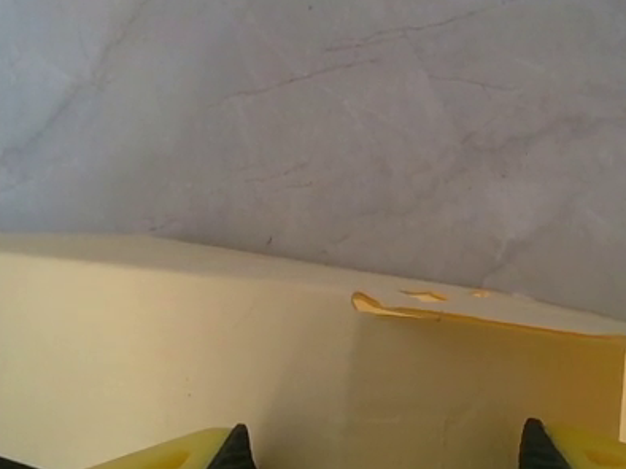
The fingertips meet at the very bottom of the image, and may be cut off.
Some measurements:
Question: how far to the paper box @ (59, 355) from the fingertips
I need it in centimeters. Round it. Leave out the unit.
Answer: 7

